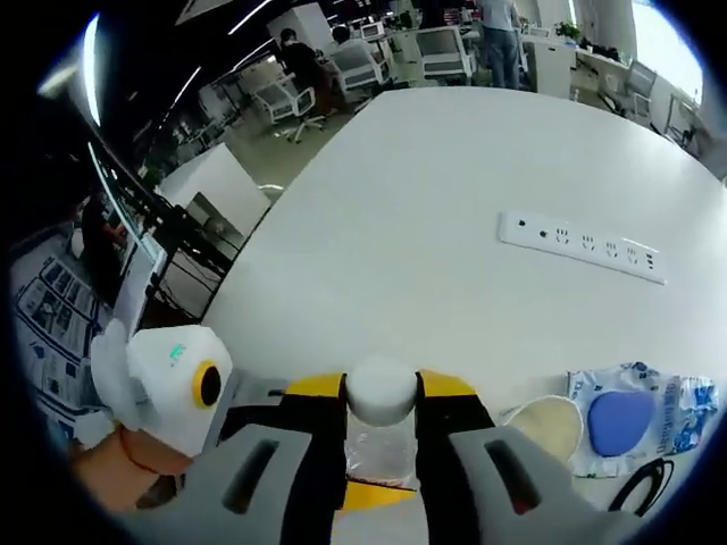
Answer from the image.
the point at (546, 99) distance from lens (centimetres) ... 43.7
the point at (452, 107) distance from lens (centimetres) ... 50.3
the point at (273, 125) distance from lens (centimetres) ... 338.1
